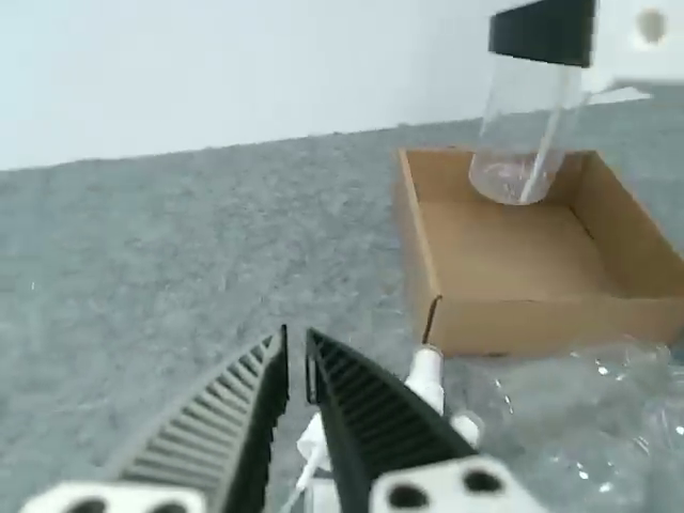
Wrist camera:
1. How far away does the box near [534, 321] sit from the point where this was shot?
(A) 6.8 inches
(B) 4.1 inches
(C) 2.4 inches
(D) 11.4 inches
D
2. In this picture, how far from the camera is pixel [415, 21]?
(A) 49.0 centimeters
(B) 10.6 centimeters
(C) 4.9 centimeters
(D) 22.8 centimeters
A
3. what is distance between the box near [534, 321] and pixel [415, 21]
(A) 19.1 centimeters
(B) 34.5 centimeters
B
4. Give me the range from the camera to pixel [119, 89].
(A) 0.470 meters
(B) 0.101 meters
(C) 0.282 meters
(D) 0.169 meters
A
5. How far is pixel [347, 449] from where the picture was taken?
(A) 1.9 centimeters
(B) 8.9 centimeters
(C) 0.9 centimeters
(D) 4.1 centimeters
B
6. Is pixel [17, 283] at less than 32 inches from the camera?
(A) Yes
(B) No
A
